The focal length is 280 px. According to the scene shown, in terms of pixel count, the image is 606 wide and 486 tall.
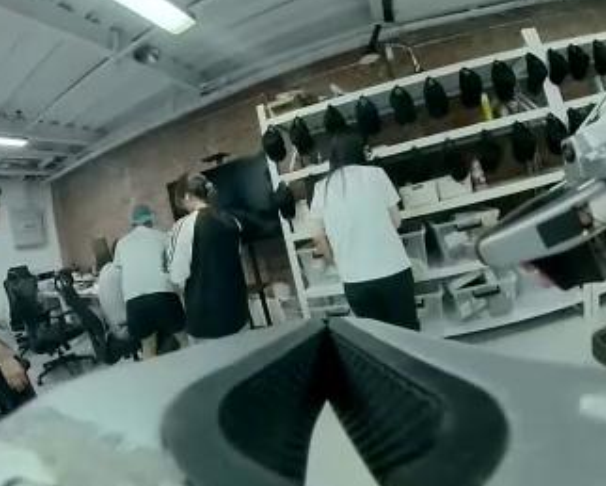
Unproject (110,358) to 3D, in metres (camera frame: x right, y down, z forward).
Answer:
(-1.528, 0.997, 2.077)

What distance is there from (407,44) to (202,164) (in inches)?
91.41

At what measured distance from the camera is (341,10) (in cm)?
190.7

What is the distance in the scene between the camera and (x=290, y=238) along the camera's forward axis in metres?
2.008

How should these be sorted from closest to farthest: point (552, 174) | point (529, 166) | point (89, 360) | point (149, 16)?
1. point (149, 16)
2. point (552, 174)
3. point (529, 166)
4. point (89, 360)

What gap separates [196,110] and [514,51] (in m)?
2.938

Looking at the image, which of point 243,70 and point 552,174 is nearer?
point 552,174

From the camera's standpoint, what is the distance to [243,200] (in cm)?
228.7

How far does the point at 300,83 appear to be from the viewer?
7.587ft

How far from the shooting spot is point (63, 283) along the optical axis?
1.970m

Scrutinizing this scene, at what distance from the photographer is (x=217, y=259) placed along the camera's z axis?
1.407 metres

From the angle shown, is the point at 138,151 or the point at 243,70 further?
the point at 138,151

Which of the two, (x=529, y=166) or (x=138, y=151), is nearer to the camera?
(x=529, y=166)

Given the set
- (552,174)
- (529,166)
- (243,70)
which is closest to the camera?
(552,174)

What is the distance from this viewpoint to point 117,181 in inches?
131.22

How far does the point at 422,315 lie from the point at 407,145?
1.101 metres

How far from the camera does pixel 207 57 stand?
231.0 cm

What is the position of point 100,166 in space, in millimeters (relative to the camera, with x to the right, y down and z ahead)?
(-2860, -937, 3434)

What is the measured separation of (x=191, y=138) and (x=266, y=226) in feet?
4.778

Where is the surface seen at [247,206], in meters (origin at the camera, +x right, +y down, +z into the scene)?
(-0.452, -0.288, 2.281)

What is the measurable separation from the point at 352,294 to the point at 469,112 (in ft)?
5.087

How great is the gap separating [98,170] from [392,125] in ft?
12.746

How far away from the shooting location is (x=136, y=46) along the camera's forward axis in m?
1.535
